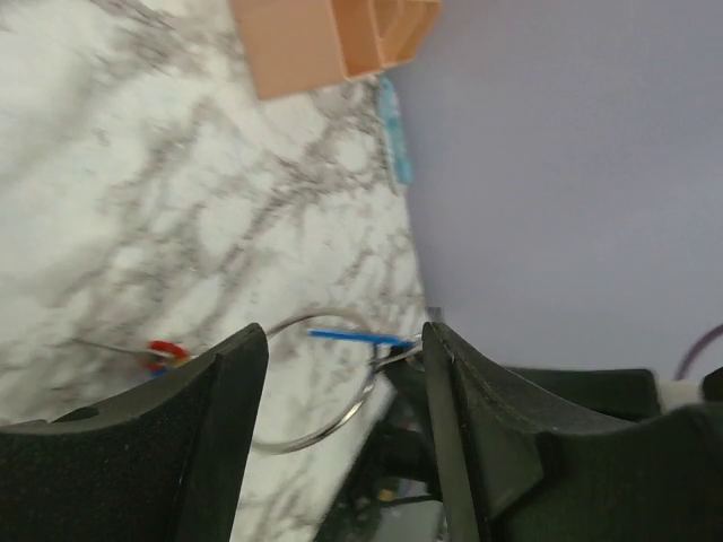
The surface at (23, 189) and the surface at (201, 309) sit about 13.6 centimetres from each other.
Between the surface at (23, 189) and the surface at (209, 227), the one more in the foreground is the surface at (23, 189).
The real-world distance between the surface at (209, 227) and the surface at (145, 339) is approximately 9.6 centimetres.
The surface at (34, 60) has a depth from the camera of 22.8 centimetres.
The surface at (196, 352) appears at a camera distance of 32.0 centimetres.
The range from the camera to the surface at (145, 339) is 28.3 centimetres.
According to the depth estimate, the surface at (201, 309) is 32.6 centimetres from the camera.
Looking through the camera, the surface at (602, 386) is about 20.4 centimetres away.
